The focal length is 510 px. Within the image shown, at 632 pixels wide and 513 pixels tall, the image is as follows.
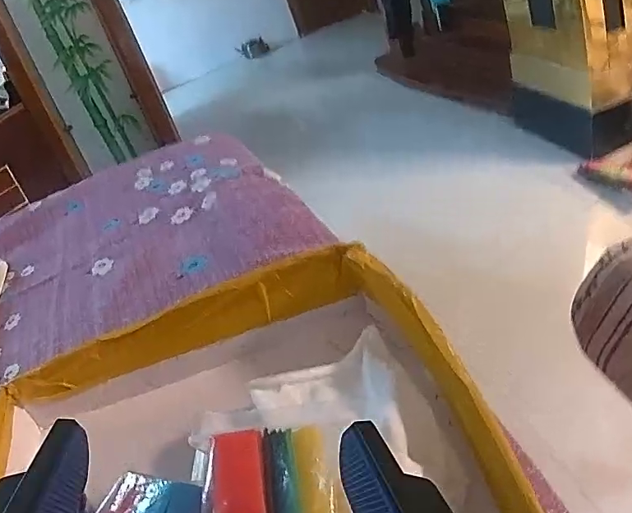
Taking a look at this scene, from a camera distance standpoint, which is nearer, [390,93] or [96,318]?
[96,318]

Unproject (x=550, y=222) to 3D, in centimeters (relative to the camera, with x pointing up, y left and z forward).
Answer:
(11.9, -77.0, 152.2)

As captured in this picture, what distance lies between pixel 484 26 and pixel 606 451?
96.95 inches

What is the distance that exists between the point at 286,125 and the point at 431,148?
93.4cm

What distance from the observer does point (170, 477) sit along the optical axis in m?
0.22

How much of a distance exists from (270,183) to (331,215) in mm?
1402

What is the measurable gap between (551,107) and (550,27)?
1.093 feet

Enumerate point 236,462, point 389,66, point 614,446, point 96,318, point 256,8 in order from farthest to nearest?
point 256,8, point 389,66, point 614,446, point 96,318, point 236,462

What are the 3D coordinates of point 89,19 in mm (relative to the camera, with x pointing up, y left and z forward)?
(616, 535, 1081)

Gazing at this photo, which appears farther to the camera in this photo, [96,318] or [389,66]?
[389,66]

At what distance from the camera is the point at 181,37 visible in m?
4.04

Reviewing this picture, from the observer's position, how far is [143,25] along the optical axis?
150.97 inches

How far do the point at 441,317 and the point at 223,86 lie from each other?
304.4cm

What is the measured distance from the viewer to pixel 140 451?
0.24 metres

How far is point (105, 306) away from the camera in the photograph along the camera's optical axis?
0.37 m

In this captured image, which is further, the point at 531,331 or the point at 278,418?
the point at 531,331

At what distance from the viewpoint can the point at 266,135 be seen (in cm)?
267.2

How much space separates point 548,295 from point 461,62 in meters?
1.75

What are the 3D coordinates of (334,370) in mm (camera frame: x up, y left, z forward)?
(-50, -9, 222)

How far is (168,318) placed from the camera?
0.26 meters

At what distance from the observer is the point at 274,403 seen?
209mm

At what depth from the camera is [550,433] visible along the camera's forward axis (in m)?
0.96

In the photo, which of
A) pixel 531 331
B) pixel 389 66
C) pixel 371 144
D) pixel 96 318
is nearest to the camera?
pixel 96 318
